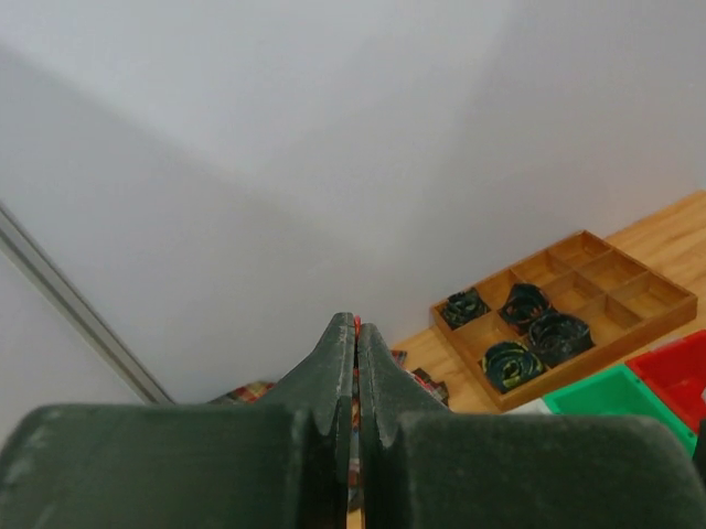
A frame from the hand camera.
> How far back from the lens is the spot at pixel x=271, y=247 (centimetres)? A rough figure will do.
77 cm
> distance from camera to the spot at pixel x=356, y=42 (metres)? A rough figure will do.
0.66 m
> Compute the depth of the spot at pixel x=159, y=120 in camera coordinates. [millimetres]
635 mm
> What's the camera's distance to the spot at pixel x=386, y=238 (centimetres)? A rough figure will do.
82 cm
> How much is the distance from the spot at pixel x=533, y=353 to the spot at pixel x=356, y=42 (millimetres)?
527 mm
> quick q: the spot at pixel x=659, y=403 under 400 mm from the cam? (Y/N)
N
